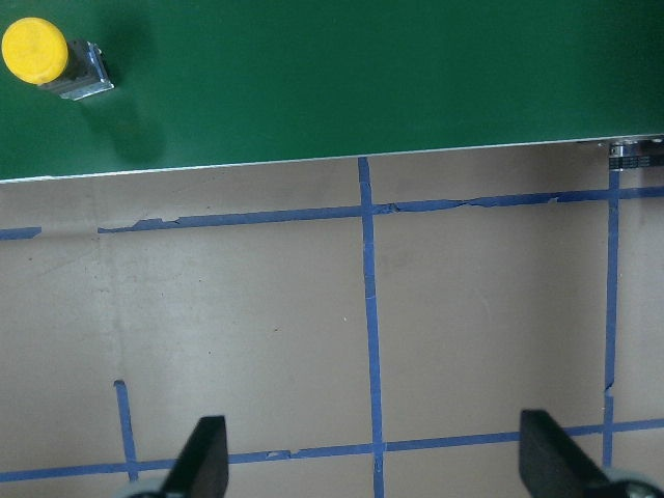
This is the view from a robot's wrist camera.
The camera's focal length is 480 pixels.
Q: How long is a straight line from the fingertips to the yellow button?
A: 299 millimetres
